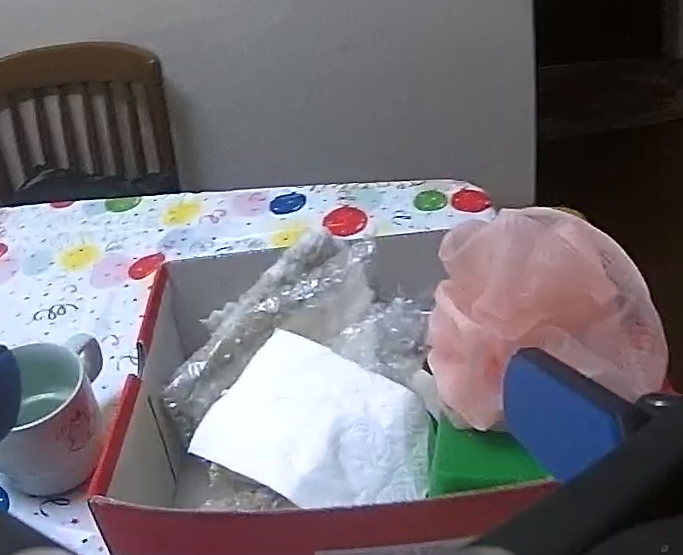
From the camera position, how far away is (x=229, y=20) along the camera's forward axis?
50.74 inches

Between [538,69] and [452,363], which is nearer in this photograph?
[452,363]

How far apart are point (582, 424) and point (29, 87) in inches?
54.44

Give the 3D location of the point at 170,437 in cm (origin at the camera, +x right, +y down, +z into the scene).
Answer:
(-9.6, 9.3, 41.4)

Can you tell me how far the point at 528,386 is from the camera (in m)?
0.137

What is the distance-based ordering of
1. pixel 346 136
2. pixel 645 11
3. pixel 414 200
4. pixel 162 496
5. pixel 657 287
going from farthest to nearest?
pixel 645 11, pixel 657 287, pixel 346 136, pixel 414 200, pixel 162 496

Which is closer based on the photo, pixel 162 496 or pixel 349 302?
pixel 162 496

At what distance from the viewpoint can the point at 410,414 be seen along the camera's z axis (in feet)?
1.184

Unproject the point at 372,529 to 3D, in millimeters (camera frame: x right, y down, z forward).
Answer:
(14, 105, 297)

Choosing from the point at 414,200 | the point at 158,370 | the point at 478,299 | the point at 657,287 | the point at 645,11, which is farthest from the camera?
the point at 645,11

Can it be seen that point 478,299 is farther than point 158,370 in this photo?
No

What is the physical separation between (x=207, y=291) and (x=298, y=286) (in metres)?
0.079

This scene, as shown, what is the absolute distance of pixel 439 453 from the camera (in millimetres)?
343

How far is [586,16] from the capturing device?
9.054ft

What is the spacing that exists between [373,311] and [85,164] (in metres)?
1.122

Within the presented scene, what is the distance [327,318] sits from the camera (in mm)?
418

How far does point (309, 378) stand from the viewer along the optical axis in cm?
37.4

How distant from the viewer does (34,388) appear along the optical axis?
18.10 inches

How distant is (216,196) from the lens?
0.753 m

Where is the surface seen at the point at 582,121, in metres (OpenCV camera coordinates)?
(0.852, -0.524, 2.478)

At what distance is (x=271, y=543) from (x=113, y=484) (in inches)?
3.10

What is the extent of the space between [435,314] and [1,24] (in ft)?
4.089

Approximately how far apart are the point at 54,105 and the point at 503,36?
34.50 inches
